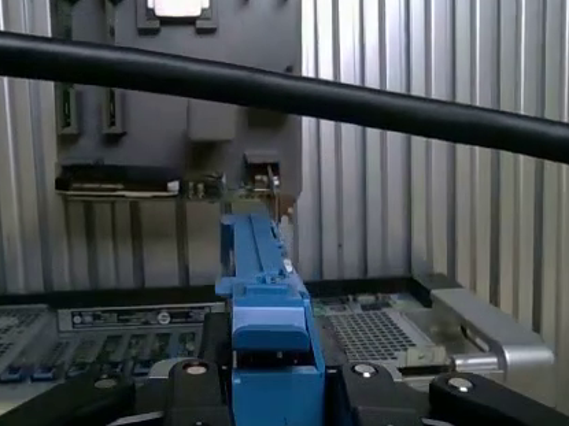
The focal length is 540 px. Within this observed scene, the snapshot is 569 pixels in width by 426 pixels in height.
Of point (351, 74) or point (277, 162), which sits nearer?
point (277, 162)

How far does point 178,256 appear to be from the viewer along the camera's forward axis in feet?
1.539

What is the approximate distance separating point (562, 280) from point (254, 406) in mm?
481

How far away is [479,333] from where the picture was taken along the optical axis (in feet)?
1.205

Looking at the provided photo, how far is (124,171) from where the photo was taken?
1.291 feet

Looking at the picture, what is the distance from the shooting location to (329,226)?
48.5 cm

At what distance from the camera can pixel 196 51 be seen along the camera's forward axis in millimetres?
437

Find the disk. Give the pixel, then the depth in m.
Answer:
(266, 311), 0.125 m

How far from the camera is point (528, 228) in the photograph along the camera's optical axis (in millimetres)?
511

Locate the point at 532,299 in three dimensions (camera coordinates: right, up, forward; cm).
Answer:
(22.5, -7.8, 52.2)

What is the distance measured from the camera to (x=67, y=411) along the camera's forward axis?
0.091m

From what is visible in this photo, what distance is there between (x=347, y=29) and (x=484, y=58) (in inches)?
4.87

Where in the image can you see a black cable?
(337,100)

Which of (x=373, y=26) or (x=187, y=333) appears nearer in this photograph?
(x=187, y=333)

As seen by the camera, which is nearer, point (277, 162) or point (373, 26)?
point (277, 162)

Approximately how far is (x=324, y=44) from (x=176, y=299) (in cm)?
25.2

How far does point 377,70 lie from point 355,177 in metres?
0.094

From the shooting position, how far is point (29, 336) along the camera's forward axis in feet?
1.282

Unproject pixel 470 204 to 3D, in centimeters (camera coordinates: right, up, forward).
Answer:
(16.5, 0.8, 50.1)
